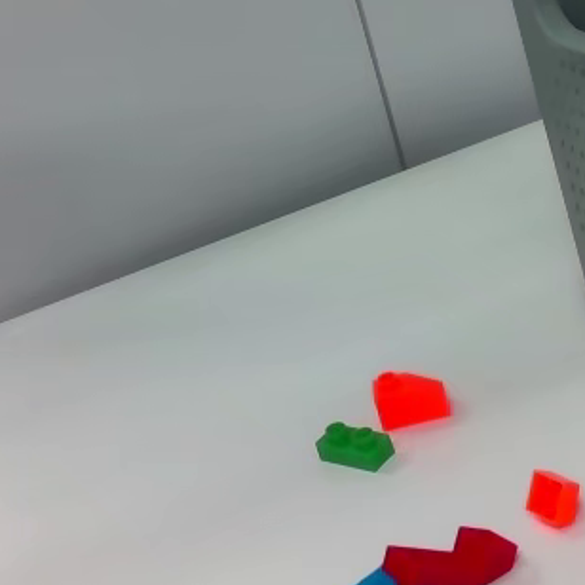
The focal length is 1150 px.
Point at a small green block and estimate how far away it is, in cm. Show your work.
Location: (363, 449)
Opposite edges: (320, 440), (391, 454)
Span in pixels = √((391 - 320)² + (454 - 440)²) = 72 px
Real span ≈ 3.4 cm
Depth = focal length · real span / span in pixels = 1150 · 3.4 / 72 = 54.3 cm
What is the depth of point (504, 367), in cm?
55.2
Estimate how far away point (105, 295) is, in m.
0.79
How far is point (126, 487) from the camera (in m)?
0.55
